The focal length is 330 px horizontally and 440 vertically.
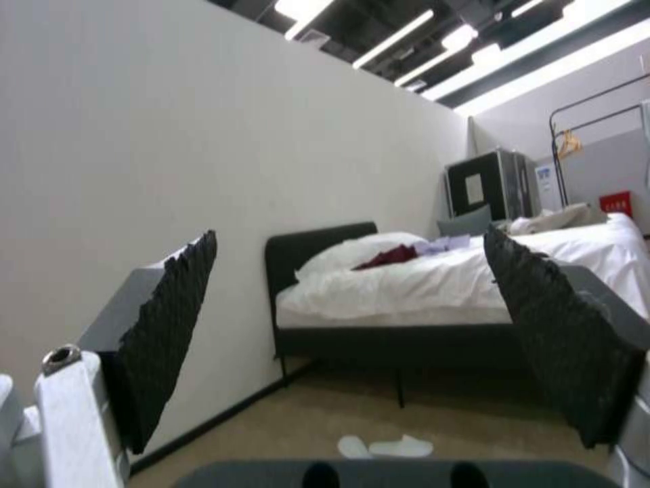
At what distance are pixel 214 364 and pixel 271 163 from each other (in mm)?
1129

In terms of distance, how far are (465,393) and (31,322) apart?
78.95 inches

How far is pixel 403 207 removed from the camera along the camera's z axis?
3795 millimetres

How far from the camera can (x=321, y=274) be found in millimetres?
2164

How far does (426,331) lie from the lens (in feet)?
5.087

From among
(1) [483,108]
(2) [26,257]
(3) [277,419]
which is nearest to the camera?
(2) [26,257]

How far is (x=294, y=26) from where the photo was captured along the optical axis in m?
5.221

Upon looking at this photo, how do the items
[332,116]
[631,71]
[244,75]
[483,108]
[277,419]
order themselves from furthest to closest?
1. [483,108]
2. [631,71]
3. [332,116]
4. [244,75]
5. [277,419]

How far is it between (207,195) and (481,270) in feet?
5.193

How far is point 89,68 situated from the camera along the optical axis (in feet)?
5.559

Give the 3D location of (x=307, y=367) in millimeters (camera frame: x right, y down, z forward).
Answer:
(-135, 691, 2489)

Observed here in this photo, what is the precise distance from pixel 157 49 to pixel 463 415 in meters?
2.214

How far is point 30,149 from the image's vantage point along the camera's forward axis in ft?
4.886

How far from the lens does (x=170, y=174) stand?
1919 mm

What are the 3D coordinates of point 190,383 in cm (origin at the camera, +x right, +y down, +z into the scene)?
(-77.1, 59.8, 188.6)

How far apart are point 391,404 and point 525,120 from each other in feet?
15.795

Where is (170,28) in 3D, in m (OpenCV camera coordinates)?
(-0.958, -0.995, 2.033)

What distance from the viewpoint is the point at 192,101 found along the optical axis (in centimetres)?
206.9

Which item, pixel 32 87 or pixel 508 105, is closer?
pixel 32 87

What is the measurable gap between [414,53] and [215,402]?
20.958 feet

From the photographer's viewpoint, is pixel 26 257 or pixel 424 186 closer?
pixel 26 257

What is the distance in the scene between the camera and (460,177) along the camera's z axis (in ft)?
15.016

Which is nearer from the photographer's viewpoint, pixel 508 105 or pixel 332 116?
pixel 332 116
